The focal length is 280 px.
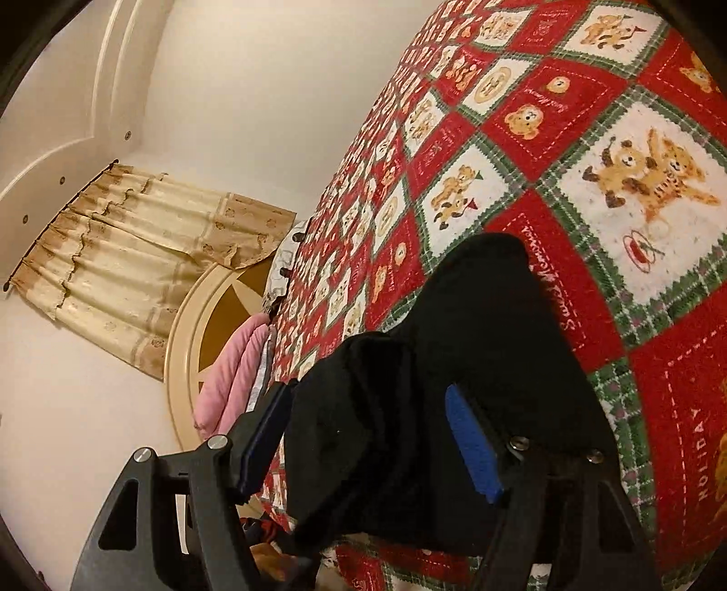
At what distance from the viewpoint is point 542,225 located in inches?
4.27

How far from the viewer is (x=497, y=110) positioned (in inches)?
6.10

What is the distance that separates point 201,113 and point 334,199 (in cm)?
207.9

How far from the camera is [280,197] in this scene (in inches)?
87.31

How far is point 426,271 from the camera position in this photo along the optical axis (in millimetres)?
187

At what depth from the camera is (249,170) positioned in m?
2.16

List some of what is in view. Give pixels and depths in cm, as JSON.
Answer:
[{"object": "pink garment", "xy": [231, 377], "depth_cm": 93.4}, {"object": "cream headboard", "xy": [190, 328], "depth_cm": 128.9}, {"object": "curtain", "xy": [136, 254], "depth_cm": 131.5}, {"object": "pants", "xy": [454, 363], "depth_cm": 13.5}]

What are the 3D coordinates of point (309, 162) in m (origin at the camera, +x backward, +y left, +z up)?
(-2.127, 0.490, 1.297)

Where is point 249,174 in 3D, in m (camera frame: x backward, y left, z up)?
(-2.195, 1.079, 1.277)

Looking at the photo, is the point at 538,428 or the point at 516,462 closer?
the point at 516,462

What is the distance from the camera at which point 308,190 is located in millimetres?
2334

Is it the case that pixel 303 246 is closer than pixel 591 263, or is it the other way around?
pixel 591 263

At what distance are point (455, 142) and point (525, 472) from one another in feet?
0.80

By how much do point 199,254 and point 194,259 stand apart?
0.167ft

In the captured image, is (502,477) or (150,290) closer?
(502,477)

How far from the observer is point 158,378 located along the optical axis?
111.2 centimetres

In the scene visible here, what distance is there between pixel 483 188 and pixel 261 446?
0.586 ft

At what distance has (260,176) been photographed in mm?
2210
